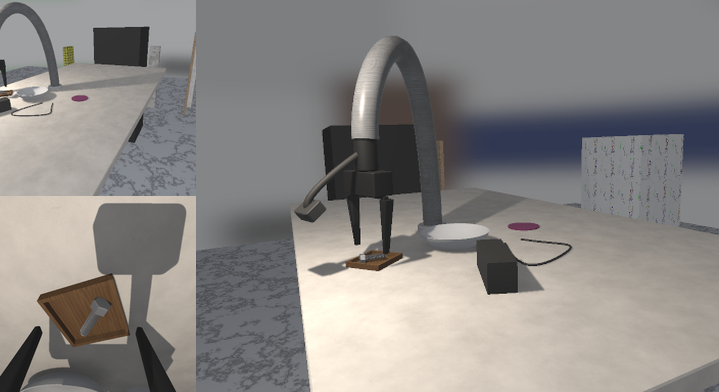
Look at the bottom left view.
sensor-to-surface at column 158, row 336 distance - 20.6 centimetres.
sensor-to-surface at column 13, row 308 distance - 16.7 centimetres.
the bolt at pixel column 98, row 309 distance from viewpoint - 14.0 centimetres.
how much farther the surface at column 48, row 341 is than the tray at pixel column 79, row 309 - 4.2 centimetres.
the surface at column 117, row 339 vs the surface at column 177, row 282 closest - The surface at column 177, row 282.
